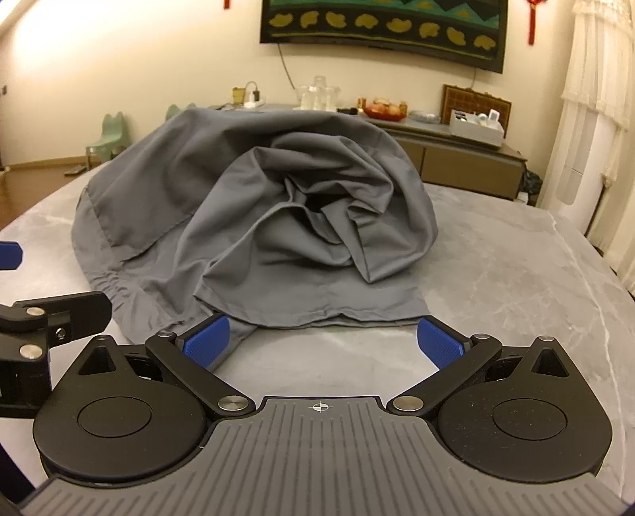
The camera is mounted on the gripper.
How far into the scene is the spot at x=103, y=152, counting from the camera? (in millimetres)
1731 millimetres
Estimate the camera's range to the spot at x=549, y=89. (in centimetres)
119.4 centimetres
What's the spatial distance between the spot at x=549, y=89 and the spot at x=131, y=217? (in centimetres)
211.7 centimetres
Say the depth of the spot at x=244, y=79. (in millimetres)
1588 millimetres
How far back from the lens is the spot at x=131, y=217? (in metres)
0.340 metres
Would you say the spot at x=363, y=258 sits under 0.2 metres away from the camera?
nope
